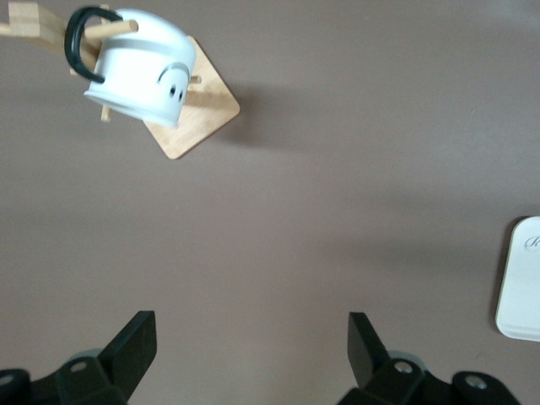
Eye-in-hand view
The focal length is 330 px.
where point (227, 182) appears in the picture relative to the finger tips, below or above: Above.
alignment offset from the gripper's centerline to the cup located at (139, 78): 113 mm to the left, then 168 mm up.
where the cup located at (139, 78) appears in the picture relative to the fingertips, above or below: Above.
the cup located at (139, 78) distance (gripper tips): 252 mm.
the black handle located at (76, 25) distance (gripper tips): 288 mm.
